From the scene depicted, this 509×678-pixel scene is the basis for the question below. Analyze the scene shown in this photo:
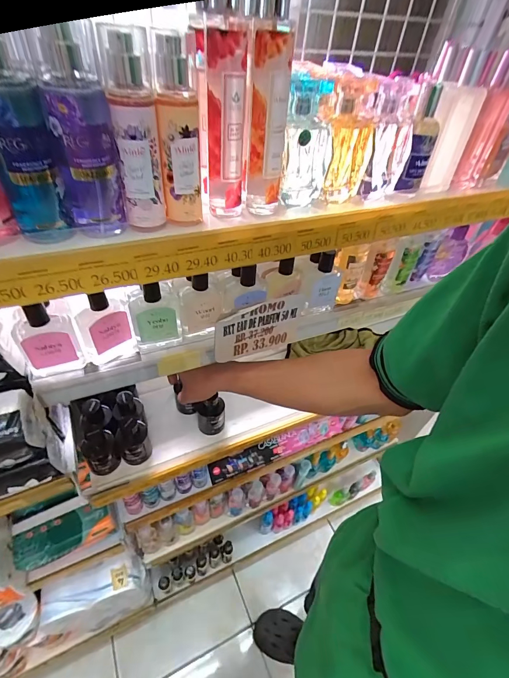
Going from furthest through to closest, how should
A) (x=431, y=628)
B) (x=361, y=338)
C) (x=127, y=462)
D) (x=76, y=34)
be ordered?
(x=361, y=338) → (x=127, y=462) → (x=431, y=628) → (x=76, y=34)

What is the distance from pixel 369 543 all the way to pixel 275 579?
954 mm

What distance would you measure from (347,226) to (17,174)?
11.94 inches

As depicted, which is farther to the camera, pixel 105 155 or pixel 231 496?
pixel 231 496

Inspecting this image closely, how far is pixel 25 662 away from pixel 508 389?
1246 mm

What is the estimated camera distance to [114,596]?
2.537 ft

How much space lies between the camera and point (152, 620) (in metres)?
1.04

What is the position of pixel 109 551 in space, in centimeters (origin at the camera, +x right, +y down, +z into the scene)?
(-32.4, 47.4, 75.8)

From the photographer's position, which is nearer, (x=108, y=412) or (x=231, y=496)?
(x=108, y=412)

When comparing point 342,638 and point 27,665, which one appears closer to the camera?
point 342,638

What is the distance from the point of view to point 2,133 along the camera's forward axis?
0.24 m

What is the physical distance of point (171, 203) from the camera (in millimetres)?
326

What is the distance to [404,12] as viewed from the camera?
0.62 meters

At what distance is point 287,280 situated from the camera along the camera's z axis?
490mm

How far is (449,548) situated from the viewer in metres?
0.26

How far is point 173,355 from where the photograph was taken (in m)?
0.45

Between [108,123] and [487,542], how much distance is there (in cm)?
40.8

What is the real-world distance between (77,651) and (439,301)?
49.50 inches

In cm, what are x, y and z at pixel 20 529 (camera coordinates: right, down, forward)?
(-46.4, 37.7, 67.2)

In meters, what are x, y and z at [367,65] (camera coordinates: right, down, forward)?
(0.210, -0.510, 0.633)

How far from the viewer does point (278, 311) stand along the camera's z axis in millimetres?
461

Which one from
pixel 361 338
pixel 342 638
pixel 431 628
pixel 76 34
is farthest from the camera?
pixel 361 338

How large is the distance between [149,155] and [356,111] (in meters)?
0.23
